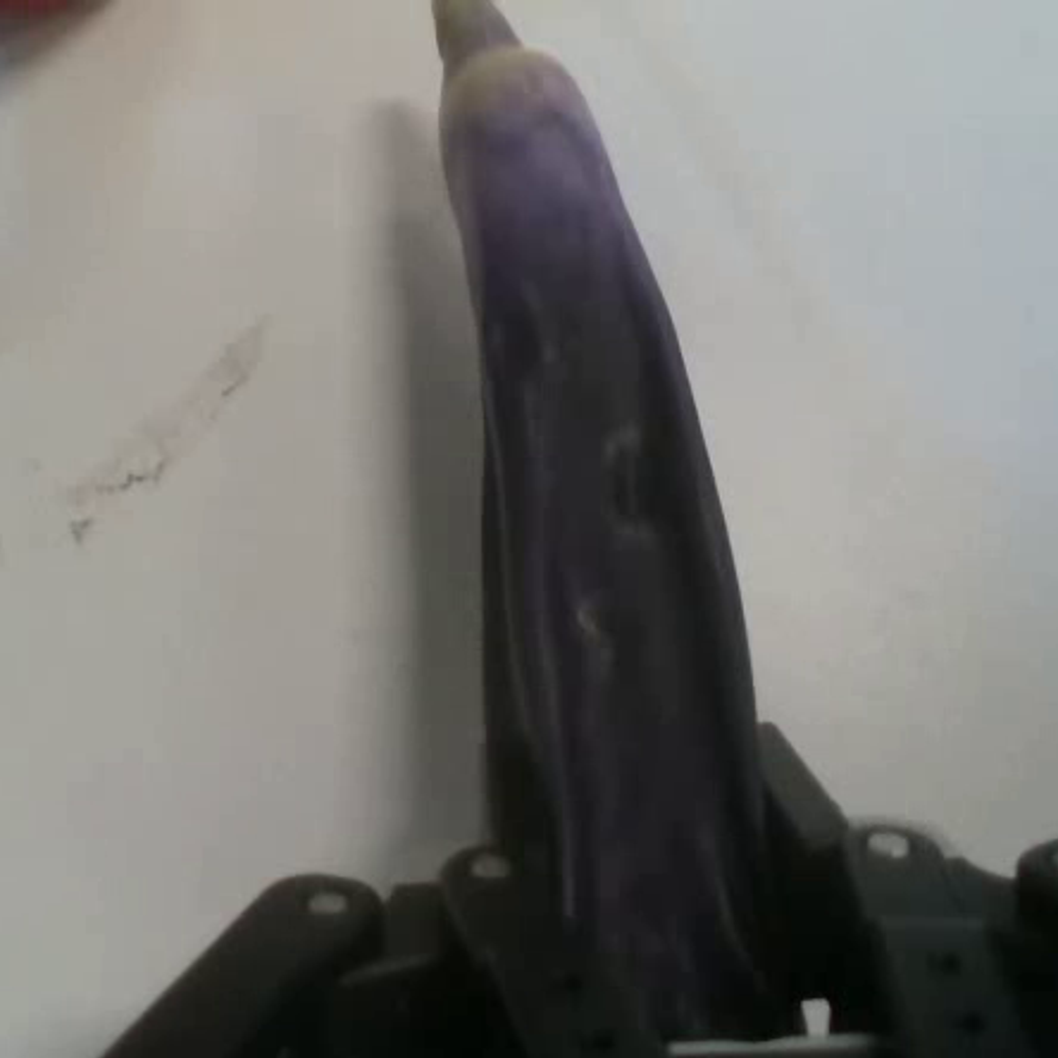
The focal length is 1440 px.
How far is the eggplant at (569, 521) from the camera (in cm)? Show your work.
Physical size ≈ 2.7 cm
Edge pixels: (485, 532), (717, 504)
Size in the image = sqrt((717 - 485)^2 + (532 - 504)^2) = 234 px
Depth = focal length * physical size / size in the image = 1440 * 2.7 / 234 = 16.6 cm
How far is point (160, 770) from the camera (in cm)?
24.0
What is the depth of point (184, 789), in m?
0.24
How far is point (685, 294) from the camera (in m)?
0.26
